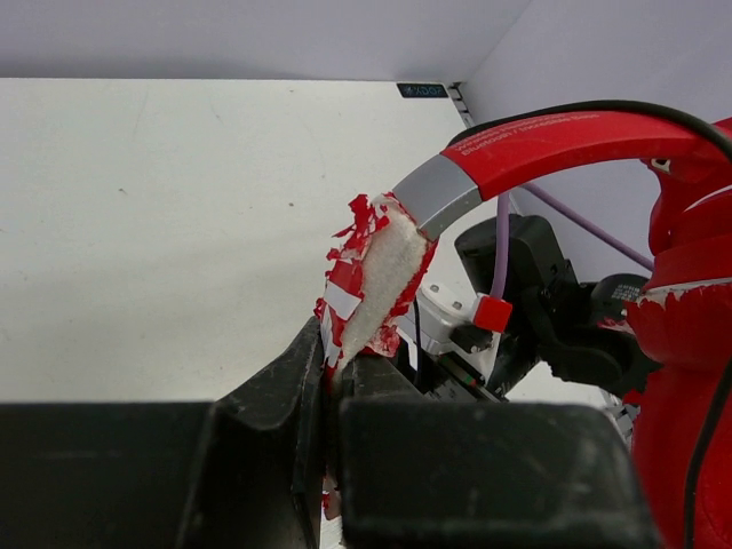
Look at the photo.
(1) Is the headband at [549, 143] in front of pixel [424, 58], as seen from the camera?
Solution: yes
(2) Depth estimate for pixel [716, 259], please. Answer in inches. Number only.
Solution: 4.5
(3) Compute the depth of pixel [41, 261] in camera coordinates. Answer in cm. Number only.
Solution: 46.3
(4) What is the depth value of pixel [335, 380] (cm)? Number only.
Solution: 10.2
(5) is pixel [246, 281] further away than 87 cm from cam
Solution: no
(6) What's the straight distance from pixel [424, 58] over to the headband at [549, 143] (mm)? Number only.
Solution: 767
